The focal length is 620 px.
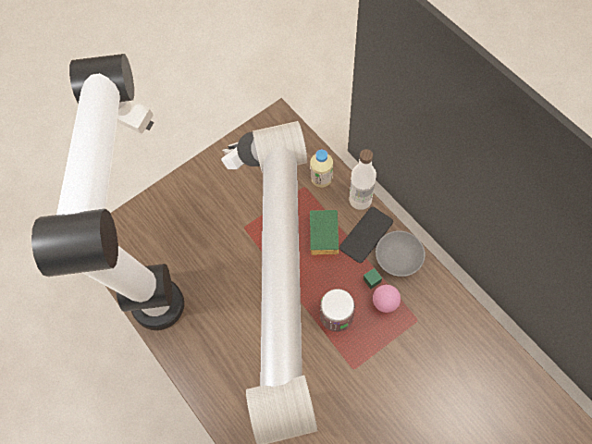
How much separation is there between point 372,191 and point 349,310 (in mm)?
322

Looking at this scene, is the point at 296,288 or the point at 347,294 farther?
the point at 347,294

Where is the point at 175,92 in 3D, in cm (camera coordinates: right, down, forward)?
(-50.0, -53.9, 258.0)

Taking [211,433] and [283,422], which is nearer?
[283,422]

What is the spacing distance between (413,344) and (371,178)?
410 mm

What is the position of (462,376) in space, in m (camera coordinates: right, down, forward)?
(0.389, 0.361, 1.451)

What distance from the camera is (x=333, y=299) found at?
144.1 cm

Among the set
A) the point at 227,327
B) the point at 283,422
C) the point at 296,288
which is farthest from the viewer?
the point at 227,327

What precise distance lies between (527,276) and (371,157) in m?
0.739

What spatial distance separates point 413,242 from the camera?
1577 mm

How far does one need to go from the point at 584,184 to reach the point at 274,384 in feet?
3.069

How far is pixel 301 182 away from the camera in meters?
1.679

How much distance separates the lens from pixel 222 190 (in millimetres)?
1679

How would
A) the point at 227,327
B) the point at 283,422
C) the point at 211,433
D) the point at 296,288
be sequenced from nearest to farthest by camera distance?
the point at 283,422
the point at 296,288
the point at 211,433
the point at 227,327

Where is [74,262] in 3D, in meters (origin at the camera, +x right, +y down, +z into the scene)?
(-0.343, 0.062, 0.963)

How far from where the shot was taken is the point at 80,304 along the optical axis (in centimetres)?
221.0

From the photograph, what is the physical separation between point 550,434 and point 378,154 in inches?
44.11

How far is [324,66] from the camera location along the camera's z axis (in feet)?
8.557

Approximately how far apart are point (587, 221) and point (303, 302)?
2.305 feet

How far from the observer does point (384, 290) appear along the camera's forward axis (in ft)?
4.844

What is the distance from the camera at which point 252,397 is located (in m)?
0.818

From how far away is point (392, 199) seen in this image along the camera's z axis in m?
2.339

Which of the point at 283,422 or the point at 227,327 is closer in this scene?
the point at 283,422
